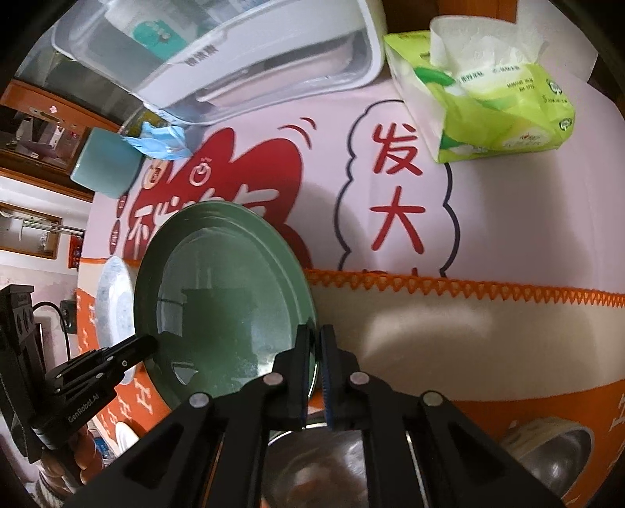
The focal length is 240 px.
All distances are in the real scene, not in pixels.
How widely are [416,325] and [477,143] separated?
0.125 meters

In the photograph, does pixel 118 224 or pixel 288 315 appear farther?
pixel 118 224

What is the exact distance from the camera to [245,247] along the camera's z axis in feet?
0.487

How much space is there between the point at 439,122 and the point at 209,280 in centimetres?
18.0

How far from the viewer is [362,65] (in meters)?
0.146

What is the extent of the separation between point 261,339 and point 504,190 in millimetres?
196

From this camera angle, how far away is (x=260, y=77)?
0.160 metres

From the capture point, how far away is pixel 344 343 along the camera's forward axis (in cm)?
15.5

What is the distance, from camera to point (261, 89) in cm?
18.0

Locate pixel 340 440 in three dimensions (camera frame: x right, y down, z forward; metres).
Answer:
(0.018, 0.115, 0.130)

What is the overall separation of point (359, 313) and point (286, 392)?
0.090 meters

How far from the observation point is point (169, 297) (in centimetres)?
17.0

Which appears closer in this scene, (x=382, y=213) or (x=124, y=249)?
(x=382, y=213)

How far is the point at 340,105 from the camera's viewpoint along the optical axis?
0.589 feet

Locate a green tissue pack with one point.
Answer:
[488,97]

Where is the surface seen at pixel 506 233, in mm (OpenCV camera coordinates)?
(131, -24, 122)

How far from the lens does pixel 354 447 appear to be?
129 mm

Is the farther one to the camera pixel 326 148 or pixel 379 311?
pixel 326 148
